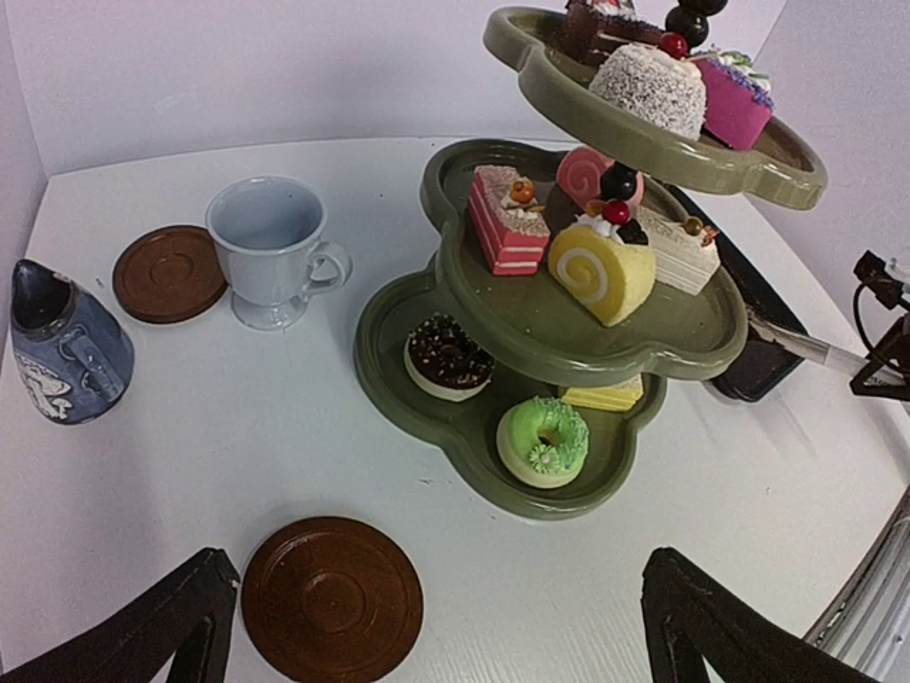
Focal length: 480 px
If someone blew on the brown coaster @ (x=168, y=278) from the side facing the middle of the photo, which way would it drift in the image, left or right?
left
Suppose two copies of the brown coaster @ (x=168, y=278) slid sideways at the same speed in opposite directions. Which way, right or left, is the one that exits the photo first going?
left
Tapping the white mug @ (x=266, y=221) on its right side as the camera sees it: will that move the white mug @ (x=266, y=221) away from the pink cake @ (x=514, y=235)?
yes
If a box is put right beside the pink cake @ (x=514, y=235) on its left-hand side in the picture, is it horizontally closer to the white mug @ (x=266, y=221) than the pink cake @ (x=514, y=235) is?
yes
